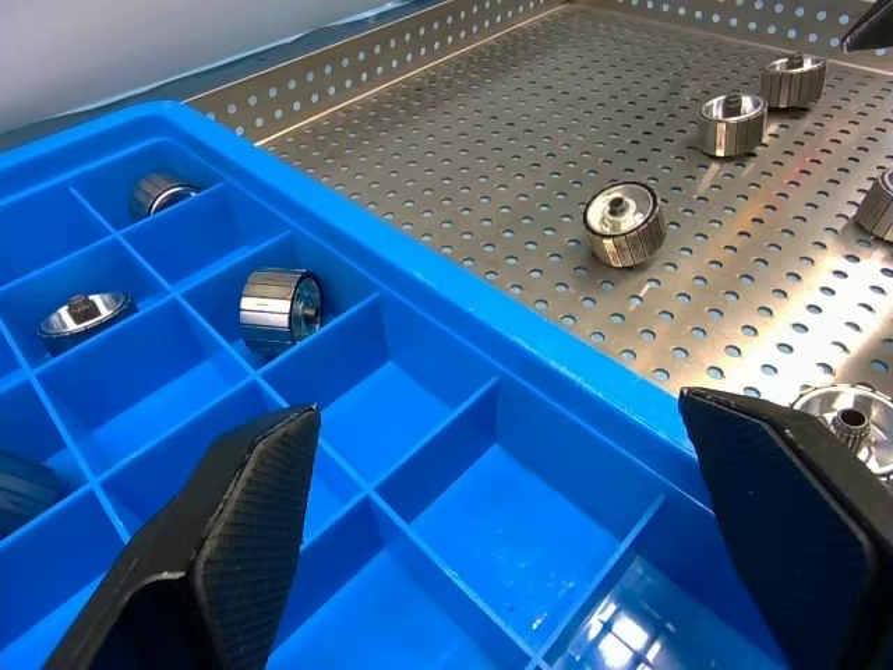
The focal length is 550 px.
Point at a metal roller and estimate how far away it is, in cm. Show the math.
Pixel: (624, 222)
Edges: (587, 235), (662, 213)
Apparent size = sqrt((662 - 587)^2 + (235 - 213)^2) = 78 px
Real size: about 3.9 cm
Depth = focal length * real size / apparent size = 550 * 3.9 / 78 = 27.5 cm
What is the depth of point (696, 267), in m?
0.281
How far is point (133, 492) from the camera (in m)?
0.159
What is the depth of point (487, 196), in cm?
33.7
